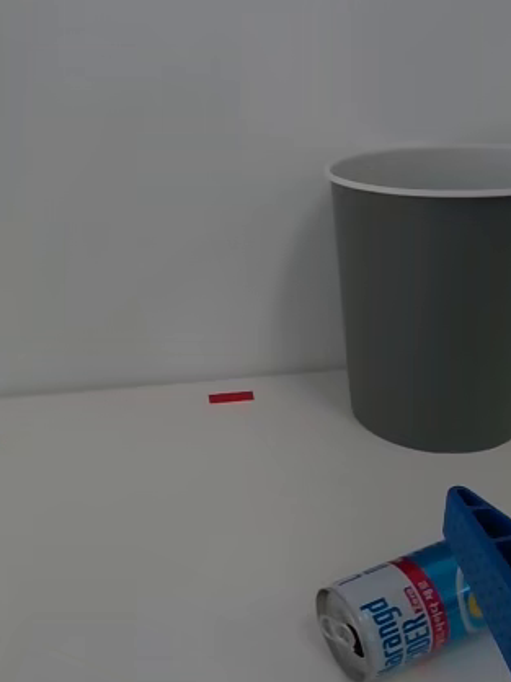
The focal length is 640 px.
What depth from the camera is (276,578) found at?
0.43m

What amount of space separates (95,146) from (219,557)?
1.255 ft

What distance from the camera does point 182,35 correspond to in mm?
559

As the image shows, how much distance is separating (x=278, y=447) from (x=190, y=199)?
0.25m

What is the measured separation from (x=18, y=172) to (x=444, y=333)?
0.41m

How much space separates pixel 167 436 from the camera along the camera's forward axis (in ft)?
1.97

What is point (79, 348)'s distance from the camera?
67.1cm

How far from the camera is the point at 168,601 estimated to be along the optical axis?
1.373 ft

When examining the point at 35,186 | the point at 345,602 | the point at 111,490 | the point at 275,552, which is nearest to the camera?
the point at 345,602

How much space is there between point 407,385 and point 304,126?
0.26 meters

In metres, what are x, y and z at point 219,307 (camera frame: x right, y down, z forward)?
(-0.038, -0.035, 0.670)

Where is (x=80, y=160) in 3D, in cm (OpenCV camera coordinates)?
(-16.5, -17.1, 59.4)

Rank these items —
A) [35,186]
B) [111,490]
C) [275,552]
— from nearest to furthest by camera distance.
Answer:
[275,552], [111,490], [35,186]

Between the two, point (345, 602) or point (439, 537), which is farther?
point (439, 537)

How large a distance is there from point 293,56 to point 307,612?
0.46 metres

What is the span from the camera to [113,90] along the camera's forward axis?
571 millimetres

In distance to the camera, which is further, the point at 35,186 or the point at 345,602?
the point at 35,186

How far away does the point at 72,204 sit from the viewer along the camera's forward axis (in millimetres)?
609

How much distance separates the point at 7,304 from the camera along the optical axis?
0.64 metres

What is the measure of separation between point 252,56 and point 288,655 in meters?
0.48

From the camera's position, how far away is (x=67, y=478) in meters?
0.55

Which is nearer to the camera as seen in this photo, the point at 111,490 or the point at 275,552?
the point at 275,552

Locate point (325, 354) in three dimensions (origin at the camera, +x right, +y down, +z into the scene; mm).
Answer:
(76, 15, 707)
